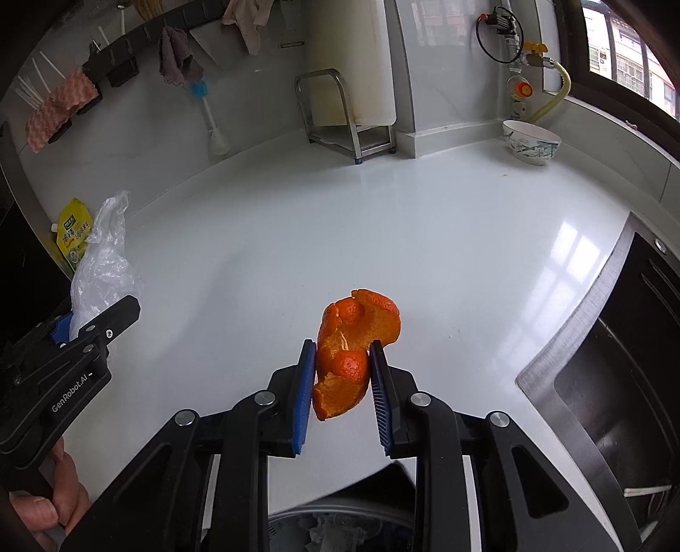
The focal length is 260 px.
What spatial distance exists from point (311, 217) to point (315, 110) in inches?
12.11

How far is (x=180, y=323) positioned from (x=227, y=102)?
449mm

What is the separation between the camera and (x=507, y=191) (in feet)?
0.936

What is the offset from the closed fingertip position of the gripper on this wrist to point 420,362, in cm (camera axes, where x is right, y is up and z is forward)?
(5.4, -1.4, 4.1)

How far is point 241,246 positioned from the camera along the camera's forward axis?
0.985ft

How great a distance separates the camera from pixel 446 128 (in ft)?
1.213

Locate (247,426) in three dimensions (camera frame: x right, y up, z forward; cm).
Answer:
(-2.6, -3.7, 6.1)

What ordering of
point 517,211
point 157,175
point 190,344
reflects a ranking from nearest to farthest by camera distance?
point 190,344
point 517,211
point 157,175

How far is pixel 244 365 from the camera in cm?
19.3

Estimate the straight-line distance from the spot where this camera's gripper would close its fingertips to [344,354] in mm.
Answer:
29

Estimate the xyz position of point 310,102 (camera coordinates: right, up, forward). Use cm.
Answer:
(-6.3, 38.7, 43.7)

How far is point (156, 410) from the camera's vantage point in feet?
0.570

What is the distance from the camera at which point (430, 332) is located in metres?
0.184

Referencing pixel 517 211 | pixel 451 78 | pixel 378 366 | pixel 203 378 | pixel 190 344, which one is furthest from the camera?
pixel 451 78

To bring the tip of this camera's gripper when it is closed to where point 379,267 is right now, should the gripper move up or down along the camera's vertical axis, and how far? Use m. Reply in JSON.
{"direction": "up", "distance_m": 0.056}

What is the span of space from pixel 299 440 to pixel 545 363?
18.2 cm

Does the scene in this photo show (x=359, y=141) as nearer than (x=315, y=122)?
Yes

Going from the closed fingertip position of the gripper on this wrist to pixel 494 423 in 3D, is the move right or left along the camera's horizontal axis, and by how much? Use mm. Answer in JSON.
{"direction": "right", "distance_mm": 43}

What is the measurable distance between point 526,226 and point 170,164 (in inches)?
24.95

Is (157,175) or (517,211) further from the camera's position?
(157,175)

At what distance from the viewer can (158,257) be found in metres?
0.340

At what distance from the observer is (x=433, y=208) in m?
0.281

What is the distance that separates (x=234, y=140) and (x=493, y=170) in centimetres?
50.0

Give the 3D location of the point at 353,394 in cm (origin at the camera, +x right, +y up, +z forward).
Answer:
(0.5, -4.0, 9.5)

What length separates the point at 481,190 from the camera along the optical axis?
29.4cm

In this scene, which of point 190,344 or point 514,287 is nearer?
point 514,287

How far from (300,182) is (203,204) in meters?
0.196
